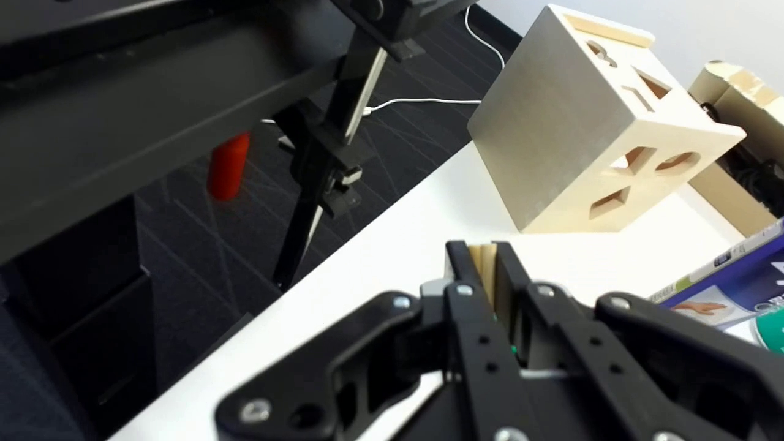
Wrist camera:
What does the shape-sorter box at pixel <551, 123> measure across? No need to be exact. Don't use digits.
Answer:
Eight inches
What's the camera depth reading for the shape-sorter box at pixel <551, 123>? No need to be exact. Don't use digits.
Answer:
Fifteen inches
